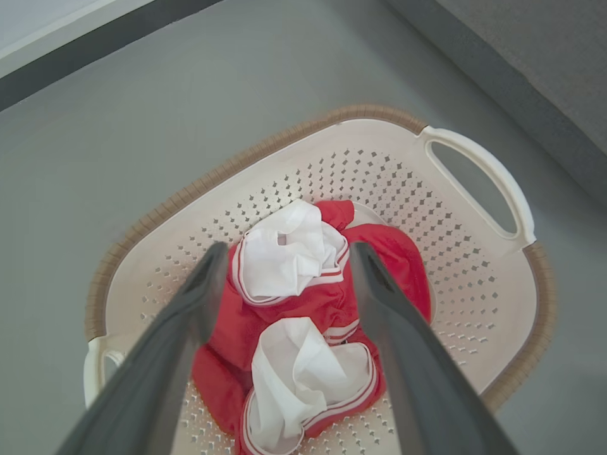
- what's the real distance the basket located at 210,183 to the white wad located at 287,259
I need it in mm.
- 102mm
- Does the gap between the lens and pixel 160,289 exceed 620mm? Yes or no?
- no
- How far off is the white wad located at 287,259 from whoever took this picture (mm)?
- 287mm
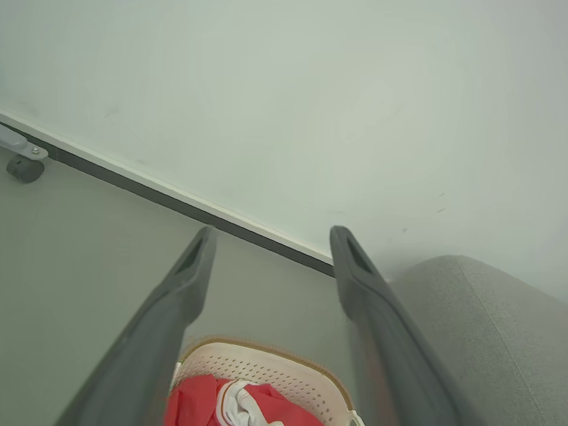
- what's the real distance pixel 378,247 to the basket located at 271,367
I need it in mm.
- 462mm
- Does the gap between the lens and the basket located at 271,367 exceed 810mm? Yes or no?
- no
- How far off is pixel 283,233 from whoever took this picture (mm)?
- 772mm
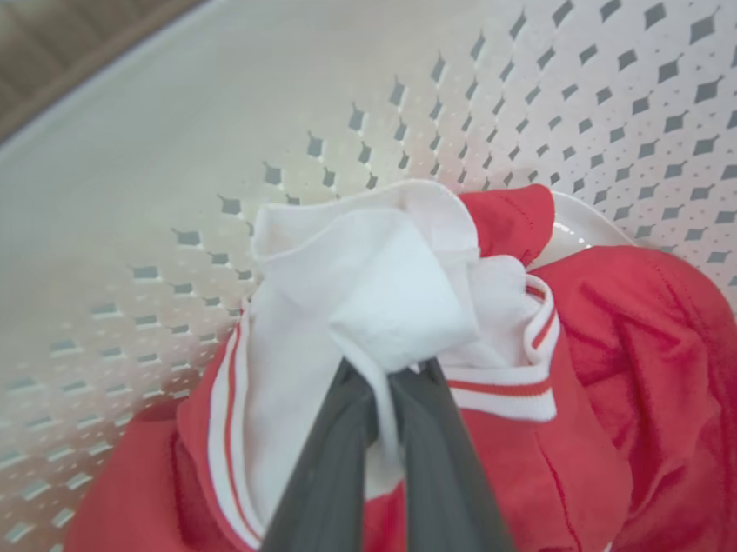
- what's the real distance pixel 102,409 to pixel 61,249
I need it in mm.
- 66mm
- Does the gap between the lens and pixel 61,249 exceed 43mm? Yes or no?
- yes
- How far off is pixel 38,452 from whoever took this picture (mm)?
- 111mm
